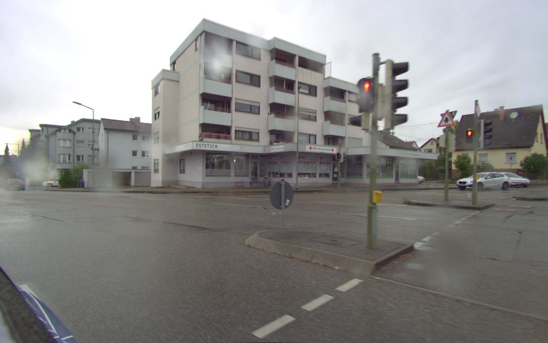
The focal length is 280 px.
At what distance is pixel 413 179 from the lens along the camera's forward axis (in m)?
34.2

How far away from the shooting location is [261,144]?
29857 millimetres

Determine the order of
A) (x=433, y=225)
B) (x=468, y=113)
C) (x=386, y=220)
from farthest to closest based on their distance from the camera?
(x=468, y=113)
(x=386, y=220)
(x=433, y=225)

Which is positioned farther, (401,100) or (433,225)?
(433,225)

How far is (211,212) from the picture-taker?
35.1ft

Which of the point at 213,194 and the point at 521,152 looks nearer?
the point at 213,194

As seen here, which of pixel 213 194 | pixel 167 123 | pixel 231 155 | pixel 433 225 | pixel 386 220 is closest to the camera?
pixel 433 225

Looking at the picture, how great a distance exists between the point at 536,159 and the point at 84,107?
49.9 metres

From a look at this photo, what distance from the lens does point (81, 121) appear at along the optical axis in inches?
2278

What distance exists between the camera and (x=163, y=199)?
54.4ft

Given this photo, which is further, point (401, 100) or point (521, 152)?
point (521, 152)

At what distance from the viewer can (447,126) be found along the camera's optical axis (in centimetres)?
6332

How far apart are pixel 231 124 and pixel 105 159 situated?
93.4 feet

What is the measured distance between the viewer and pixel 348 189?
79.6 ft

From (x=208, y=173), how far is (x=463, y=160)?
3392 cm

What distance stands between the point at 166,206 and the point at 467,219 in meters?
11.3

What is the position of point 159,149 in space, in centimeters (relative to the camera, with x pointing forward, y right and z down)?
(3157, -1217, -233)

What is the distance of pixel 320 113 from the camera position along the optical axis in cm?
3343

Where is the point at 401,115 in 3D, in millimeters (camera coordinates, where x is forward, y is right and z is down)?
(4427, 2049, -835)

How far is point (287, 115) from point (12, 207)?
76.6 feet

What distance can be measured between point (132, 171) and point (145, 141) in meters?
11.0

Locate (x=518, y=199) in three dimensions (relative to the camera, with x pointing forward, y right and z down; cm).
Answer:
(1437, 1253, 142)

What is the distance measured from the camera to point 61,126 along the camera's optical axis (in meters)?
60.4
